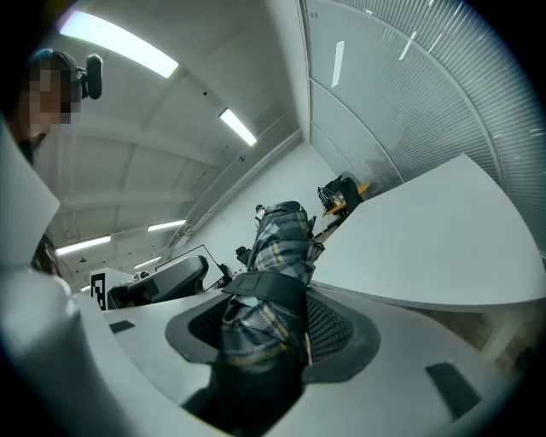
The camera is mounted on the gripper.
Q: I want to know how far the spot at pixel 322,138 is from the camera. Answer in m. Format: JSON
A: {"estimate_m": 2.29}
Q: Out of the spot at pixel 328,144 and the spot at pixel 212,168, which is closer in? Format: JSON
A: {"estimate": "spot at pixel 328,144"}
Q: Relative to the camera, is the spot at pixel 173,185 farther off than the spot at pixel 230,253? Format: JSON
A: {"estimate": false}
